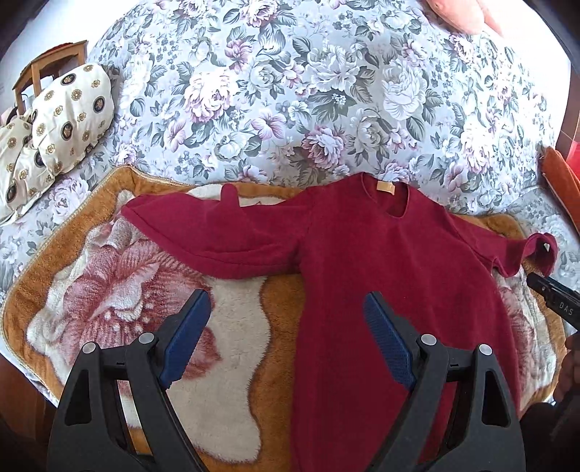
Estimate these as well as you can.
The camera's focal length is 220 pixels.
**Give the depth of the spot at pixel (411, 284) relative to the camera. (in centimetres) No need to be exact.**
That's 26 cm.

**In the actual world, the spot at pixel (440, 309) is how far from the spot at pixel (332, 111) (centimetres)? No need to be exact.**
Around 37 cm.

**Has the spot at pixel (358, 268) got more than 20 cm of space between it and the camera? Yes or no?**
Yes

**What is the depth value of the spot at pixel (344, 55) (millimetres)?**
Roughly 318 mm.

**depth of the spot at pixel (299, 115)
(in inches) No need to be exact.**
It's roughly 15 in from the lens.

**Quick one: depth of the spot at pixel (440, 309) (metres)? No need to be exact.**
0.23 m, roughly.

